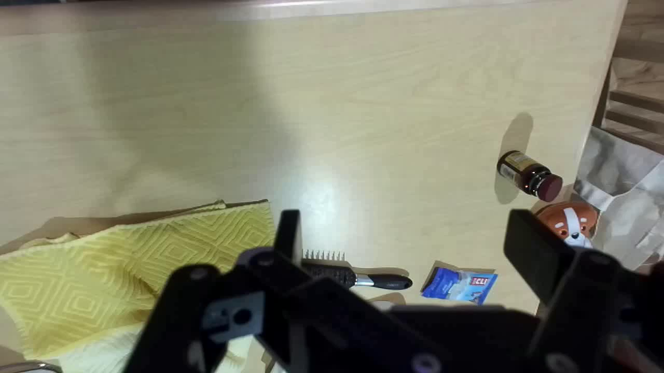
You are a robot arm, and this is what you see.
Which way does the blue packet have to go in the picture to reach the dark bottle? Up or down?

up

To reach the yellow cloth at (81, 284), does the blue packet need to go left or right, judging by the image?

left

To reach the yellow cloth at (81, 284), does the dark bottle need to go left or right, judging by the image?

left

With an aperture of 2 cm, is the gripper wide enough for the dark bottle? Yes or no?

no

